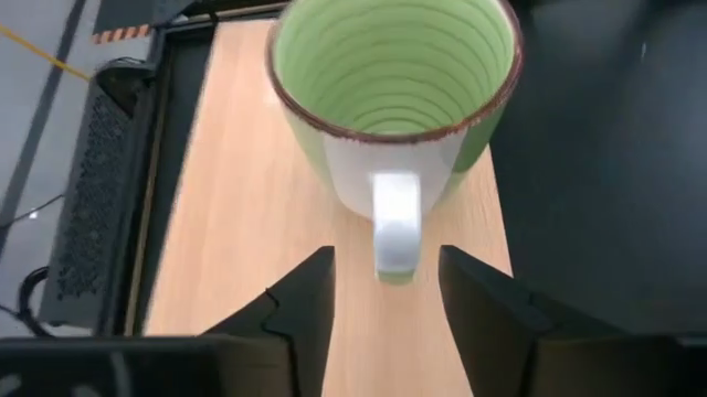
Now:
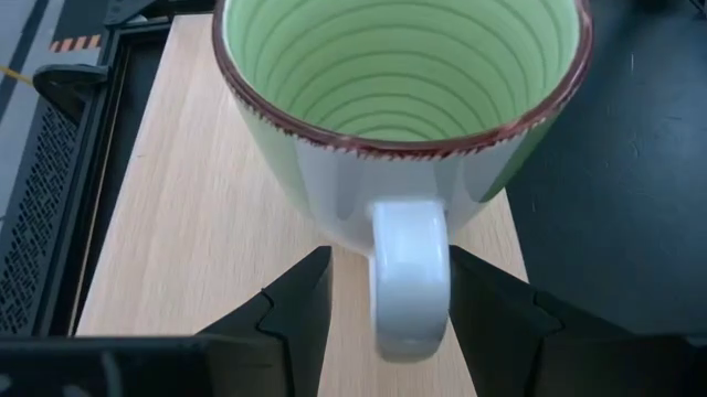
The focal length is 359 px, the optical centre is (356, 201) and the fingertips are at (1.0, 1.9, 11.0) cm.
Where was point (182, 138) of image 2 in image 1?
[230, 128]
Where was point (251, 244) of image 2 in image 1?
[288, 212]
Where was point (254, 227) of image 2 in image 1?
[290, 199]
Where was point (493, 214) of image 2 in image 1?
[481, 193]
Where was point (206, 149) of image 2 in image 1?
[249, 137]
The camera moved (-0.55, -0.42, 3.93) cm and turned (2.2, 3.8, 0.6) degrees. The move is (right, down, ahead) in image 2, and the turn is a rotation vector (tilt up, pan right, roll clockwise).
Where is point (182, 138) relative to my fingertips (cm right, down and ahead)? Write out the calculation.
Same point in image 1: (230, 128)
Lens distortion: small
Without the rotation = (230, 128) rotated by (-2.2, -3.8, -0.6) degrees = (203, 142)
Shift in x = 203 - 182 = 21 px
Pixels from centre = 203 - 356 = -153 px
Depth = (focal length * move right - pixels from centre * move ahead) / shift = (359 * (-0.55) - (-153) * 3.93) / 21 = (-197.45 - (-601.29)) / 21 = 403.84 / 21 = 19.2 cm
Right of the camera = (x - centre x) * depth / focal length = (182 - 356) * 19.2 / 359 = -9.3 cm
Down from the camera = (y - centre y) * depth / focal length = (138 - 201) * 19.2 / 359 = -3.4 cm
Offset = (right, down, depth) - fingertips = (-9.3, -3.4, 19.2) - (1.0, 1.9, 11.0) = (-10.3, -5.3, 8.2) cm
Between the fingers? no
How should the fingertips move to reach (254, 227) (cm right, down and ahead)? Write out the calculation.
Same point in image 1: (290, 199)
Lens distortion: small, but the parallax is too slight for a reliable depth
Depth: about 17.0 cm
Right of the camera = (x - centre x) * depth / focal length = (254 - 356) * 17.0 / 359 = -4.8 cm
Down from the camera = (y - centre y) * depth / focal length = (227 - 201) * 17.0 / 359 = 1.2 cm
Offset = (right, down, depth) - fingertips = (-4.8, 1.2, 17.0) - (1.0, 1.9, 11.0) = (-5.8, -0.7, 6.0) cm
Between the fingers? no
